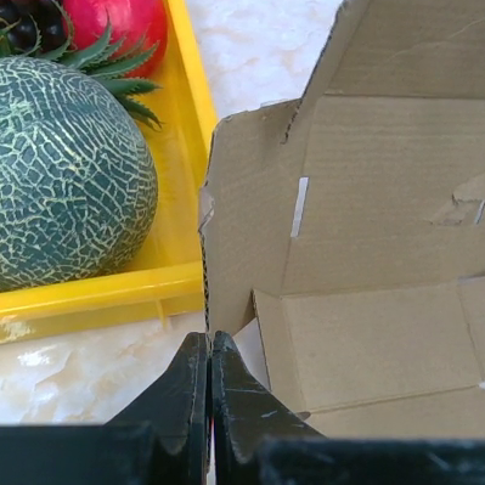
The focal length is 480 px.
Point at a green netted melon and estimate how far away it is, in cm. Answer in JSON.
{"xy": [33, 182], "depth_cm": 19.2}
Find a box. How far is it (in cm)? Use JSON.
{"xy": [384, 210], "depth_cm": 22.3}
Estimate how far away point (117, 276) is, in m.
0.22
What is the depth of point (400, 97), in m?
0.19
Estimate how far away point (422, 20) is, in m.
0.16
